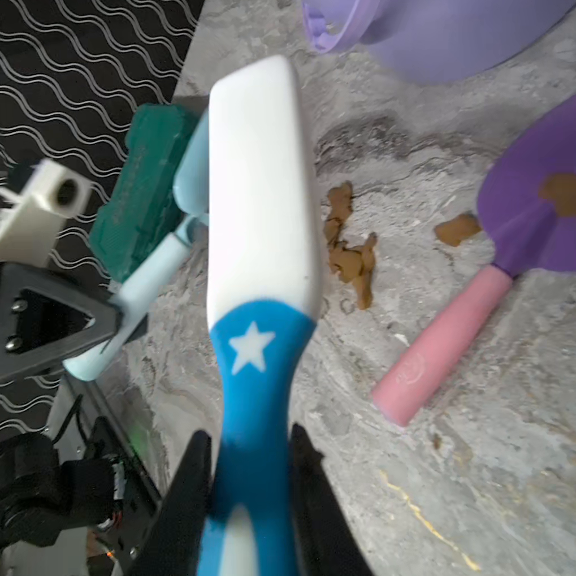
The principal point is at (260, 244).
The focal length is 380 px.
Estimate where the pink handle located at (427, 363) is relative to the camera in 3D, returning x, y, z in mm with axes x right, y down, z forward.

(101, 67, 216)

